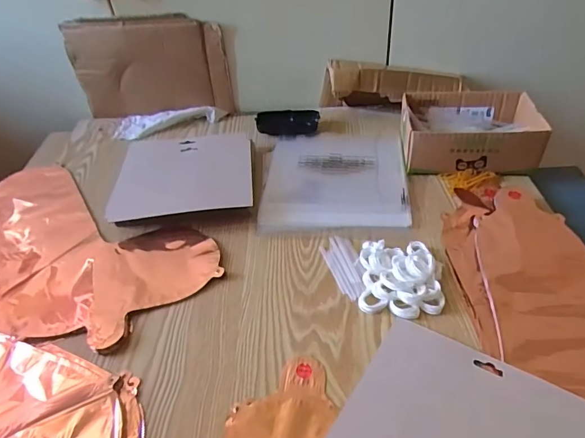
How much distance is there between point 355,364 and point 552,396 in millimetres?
171

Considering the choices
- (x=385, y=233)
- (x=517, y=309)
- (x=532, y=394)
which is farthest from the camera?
(x=385, y=233)

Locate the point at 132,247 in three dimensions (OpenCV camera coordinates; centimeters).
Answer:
(-21.8, 3.9, 56.6)

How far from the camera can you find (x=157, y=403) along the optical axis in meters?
0.399

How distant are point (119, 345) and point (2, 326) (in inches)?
6.31

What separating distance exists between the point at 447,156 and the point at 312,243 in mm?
238

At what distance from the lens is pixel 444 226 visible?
537 mm

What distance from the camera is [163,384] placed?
16.24 inches

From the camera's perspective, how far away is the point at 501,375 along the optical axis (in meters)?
0.393

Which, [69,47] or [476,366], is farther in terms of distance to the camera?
[69,47]

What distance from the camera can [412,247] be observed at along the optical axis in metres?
0.514

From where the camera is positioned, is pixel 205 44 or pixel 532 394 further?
pixel 205 44

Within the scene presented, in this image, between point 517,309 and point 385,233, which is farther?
point 385,233

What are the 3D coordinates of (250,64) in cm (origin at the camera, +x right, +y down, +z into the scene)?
(-7.7, -28.7, 77.5)

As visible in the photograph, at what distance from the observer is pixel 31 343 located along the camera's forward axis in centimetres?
46.1

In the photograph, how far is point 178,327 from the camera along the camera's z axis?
18.17 inches

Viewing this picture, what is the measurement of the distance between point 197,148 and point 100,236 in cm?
20.4

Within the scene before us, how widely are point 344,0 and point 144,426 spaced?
70.0 centimetres

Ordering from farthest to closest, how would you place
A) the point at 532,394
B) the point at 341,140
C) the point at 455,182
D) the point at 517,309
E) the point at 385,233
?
the point at 341,140 > the point at 455,182 > the point at 385,233 > the point at 517,309 > the point at 532,394

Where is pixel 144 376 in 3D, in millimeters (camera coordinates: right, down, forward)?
(-150, 159, 421)

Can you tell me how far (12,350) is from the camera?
0.444 metres

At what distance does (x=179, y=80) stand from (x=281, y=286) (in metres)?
0.497

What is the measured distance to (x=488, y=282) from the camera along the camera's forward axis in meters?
0.469
